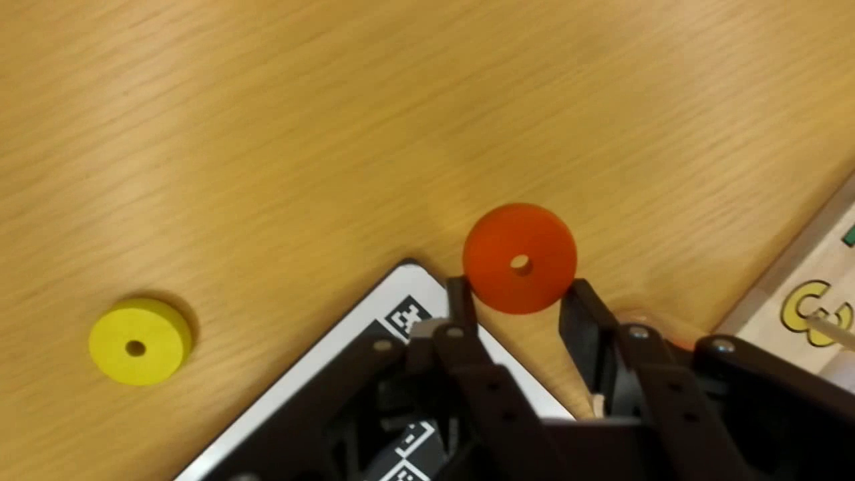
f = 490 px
What width must the gripper clear to close on the yellow disc? (Unit: cm) Tell me briefly.
=> 3.8 cm
What's the camera depth reading for the yellow disc? (Unit: cm) Tell me briefly.
=> 19.7 cm.
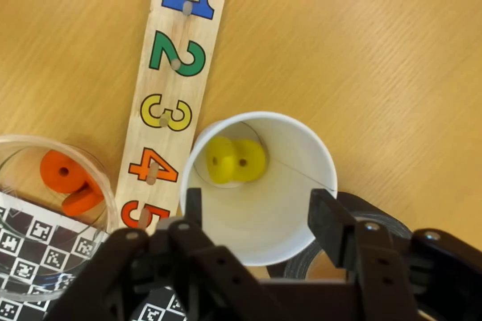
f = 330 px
What's the camera depth reading for the wooden number board? (Unit: cm) Tell me briefly.
=> 24.6 cm.
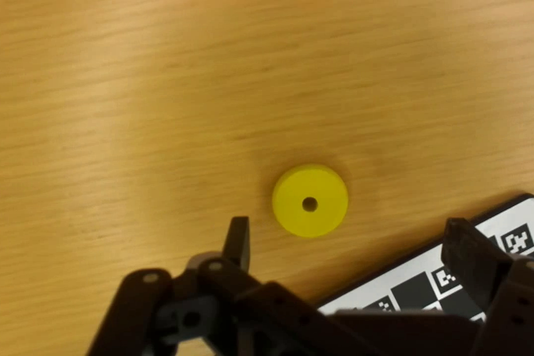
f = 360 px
What's the camera depth reading for the checkered board? (Unit: cm) Tell me briefly.
=> 18.7 cm.
